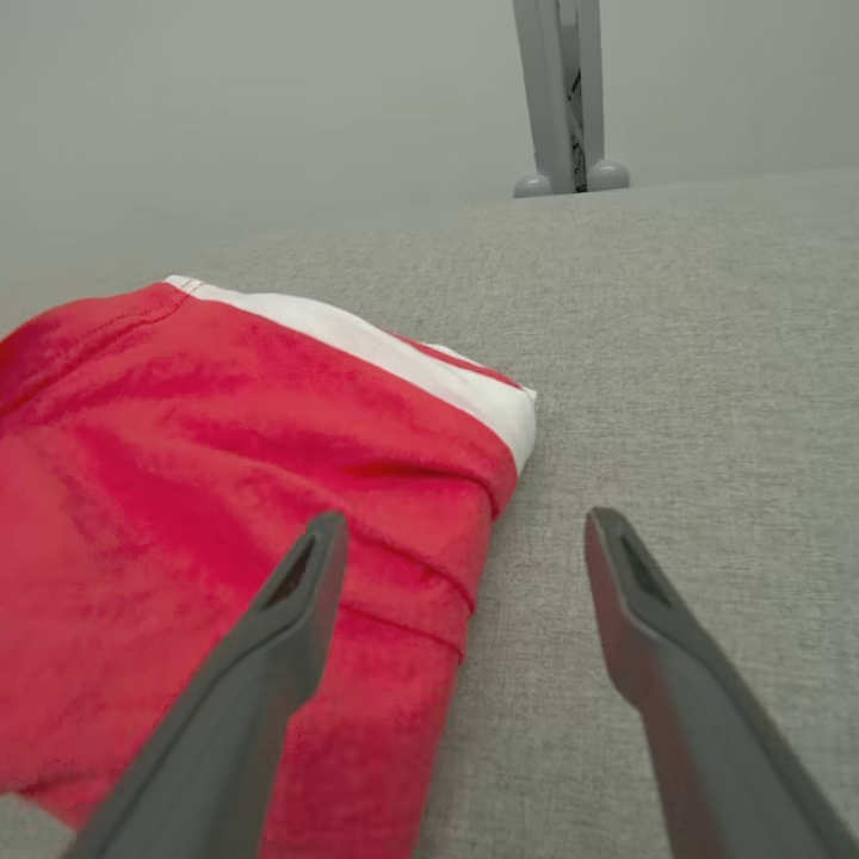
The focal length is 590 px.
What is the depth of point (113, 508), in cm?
15.1
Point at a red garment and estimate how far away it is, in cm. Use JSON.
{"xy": [25, 556], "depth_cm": 14.4}
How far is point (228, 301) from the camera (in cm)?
18.5
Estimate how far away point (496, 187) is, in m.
0.576
